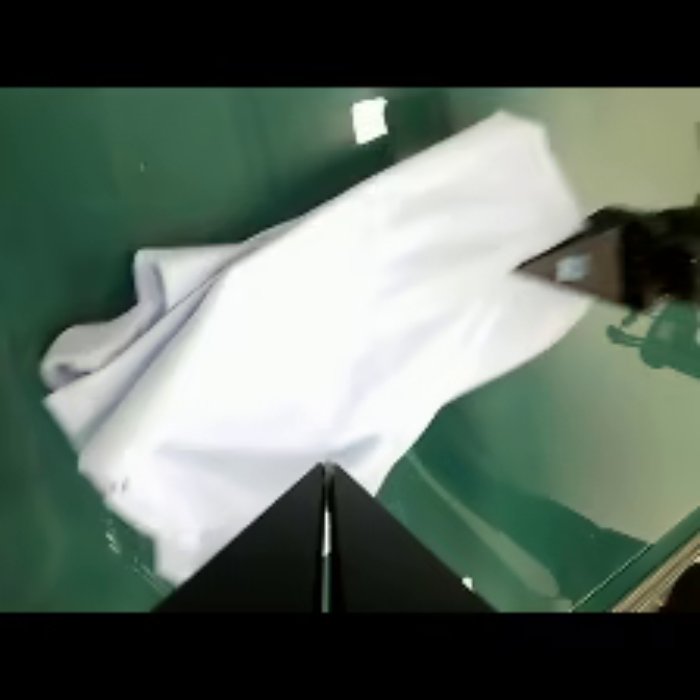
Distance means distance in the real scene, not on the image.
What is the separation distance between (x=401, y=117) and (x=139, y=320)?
8.85 inches

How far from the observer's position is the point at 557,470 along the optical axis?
622mm

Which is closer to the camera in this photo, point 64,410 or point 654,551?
point 64,410

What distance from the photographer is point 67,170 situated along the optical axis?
366 mm

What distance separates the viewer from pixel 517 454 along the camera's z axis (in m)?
0.59

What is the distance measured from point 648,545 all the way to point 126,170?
600 mm

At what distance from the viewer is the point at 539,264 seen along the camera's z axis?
42.0cm

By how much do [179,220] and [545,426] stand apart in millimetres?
349

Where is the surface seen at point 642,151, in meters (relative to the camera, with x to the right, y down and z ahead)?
(0.261, -0.174, 0.620)

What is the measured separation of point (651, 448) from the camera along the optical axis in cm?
69.7

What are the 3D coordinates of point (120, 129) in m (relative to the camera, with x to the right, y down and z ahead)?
(-0.104, -0.117, 0.377)

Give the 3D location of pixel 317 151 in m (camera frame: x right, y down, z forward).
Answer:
(-0.005, -0.125, 0.444)

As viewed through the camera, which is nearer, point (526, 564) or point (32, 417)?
point (32, 417)

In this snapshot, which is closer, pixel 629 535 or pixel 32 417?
pixel 32 417

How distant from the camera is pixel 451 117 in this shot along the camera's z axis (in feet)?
1.64

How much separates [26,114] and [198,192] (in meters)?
0.09

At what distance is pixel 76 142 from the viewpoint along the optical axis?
36.6cm

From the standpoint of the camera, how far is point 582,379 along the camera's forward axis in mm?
623

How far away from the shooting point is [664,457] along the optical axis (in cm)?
71.2

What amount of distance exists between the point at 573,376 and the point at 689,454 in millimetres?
211

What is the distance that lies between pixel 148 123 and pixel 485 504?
371 mm
